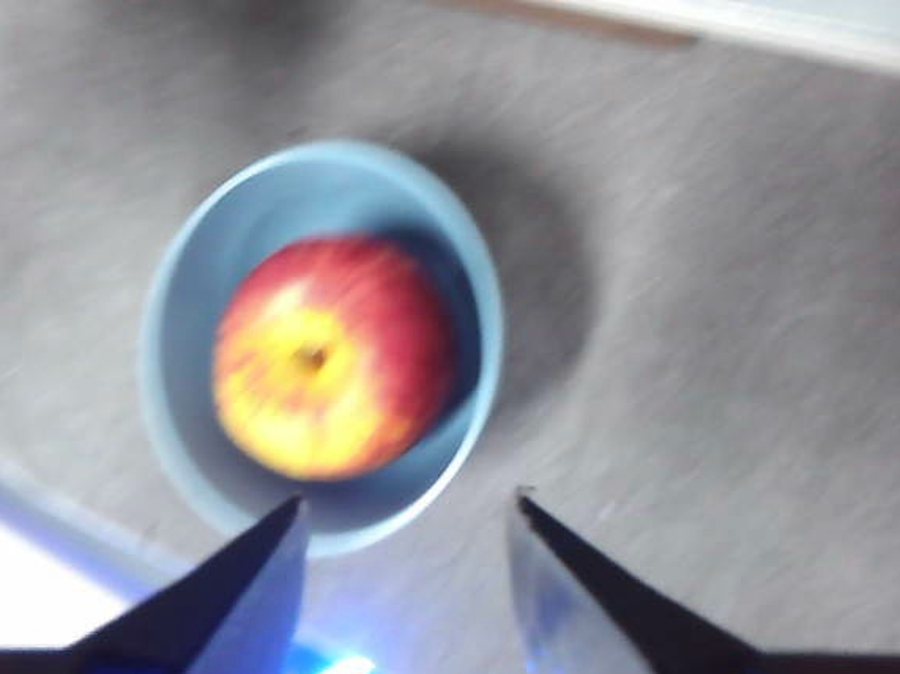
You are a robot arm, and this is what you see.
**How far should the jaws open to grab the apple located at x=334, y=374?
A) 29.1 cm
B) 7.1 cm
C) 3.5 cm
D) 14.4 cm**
B)

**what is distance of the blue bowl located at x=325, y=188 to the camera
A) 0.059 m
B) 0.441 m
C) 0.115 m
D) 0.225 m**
D)

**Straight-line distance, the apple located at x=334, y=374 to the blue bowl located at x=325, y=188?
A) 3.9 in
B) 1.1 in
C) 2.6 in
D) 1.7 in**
C)

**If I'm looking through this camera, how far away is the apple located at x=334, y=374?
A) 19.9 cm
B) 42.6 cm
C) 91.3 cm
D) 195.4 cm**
A)

